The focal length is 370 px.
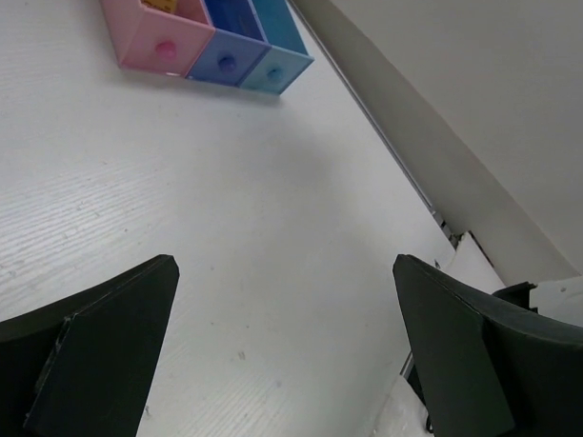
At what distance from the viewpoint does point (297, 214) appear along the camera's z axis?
17.79 inches

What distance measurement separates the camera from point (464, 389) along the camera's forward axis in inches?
3.47

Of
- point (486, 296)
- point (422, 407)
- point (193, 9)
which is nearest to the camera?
point (486, 296)

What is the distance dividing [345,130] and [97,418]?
561mm

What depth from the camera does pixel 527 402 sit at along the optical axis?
0.064m

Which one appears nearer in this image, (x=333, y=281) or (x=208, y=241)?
(x=208, y=241)

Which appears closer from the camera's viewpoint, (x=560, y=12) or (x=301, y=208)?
(x=301, y=208)

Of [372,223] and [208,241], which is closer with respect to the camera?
[208,241]

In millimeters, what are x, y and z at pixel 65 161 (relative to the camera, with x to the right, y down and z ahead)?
(-184, -47, 305)

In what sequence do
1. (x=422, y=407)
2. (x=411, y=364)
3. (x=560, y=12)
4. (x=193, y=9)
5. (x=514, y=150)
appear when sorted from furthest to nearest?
1. (x=514, y=150)
2. (x=560, y=12)
3. (x=411, y=364)
4. (x=422, y=407)
5. (x=193, y=9)

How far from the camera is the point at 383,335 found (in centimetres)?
45.8

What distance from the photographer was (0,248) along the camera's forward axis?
10.01 inches

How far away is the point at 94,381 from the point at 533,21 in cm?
69.8

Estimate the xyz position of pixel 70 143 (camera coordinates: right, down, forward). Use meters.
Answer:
(-0.185, -0.063, 0.314)

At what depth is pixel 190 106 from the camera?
41.6 centimetres

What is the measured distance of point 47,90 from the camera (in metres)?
0.320

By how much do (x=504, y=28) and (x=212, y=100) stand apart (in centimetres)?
46.9

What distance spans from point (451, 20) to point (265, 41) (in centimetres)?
35.6

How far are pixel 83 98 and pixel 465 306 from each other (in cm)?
36.3

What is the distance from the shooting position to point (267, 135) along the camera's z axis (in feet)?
1.565

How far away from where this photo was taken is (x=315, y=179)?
503 mm

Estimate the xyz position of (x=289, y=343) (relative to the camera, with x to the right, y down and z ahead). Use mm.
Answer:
(-2, 124, 368)

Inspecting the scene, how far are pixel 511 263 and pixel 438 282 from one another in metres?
0.725
